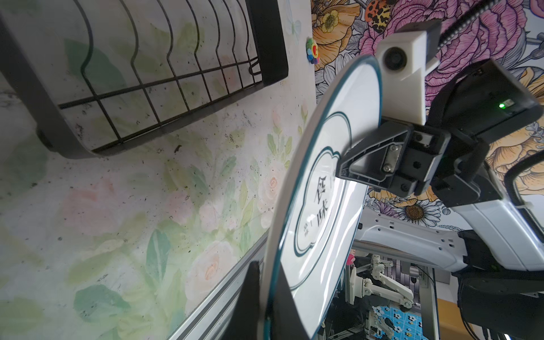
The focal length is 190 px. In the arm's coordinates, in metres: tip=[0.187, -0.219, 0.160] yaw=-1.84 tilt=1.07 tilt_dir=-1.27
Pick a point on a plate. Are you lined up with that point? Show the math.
Plate: pixel (338, 188)
Spot straight below the gripper: (124, 226)
Gap right in the picture ≈ 0.104 m
Gap up in the picture ≈ 0.032 m
Picture right, in the arm's axes = (cos(yaw), sin(yaw)) = (cos(-1.84), sin(-1.84)) = (-0.266, -0.964)
Picture up, in the arm's axes = (-sin(yaw), cos(yaw)) = (0.964, -0.266)
Move = gap right × picture right + gap up × picture up = 0.104 × (-0.266, -0.964) + 0.032 × (0.964, -0.266) = (0.003, -0.109) m
New position = tip + move = (0.187, -0.219) + (0.003, -0.109) = (0.190, -0.328) m
Length of the move = √(0.003² + (-0.109)²) = 0.109 m
Lined up (within 0.02 m)? 0.109 ≥ 0.02, so no
